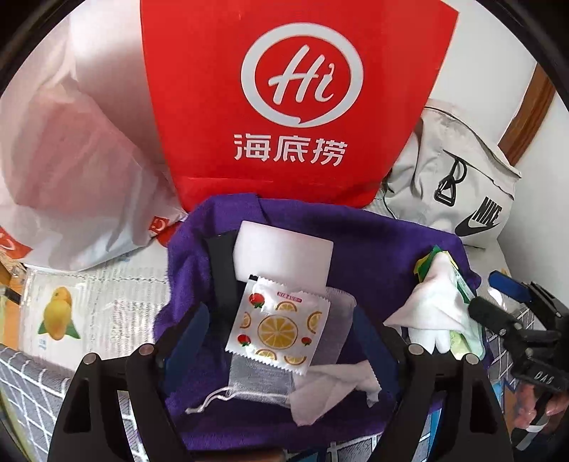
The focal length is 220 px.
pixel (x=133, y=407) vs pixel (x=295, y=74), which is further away I'd go with pixel (x=295, y=74).
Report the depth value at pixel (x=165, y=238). 21.0 cm or so.
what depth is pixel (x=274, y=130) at Pixel (x=274, y=130) sits about 15.3 cm away.
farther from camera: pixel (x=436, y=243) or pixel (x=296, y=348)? Looks like pixel (x=436, y=243).
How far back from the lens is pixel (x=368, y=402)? Its depth is about 14.4 cm.
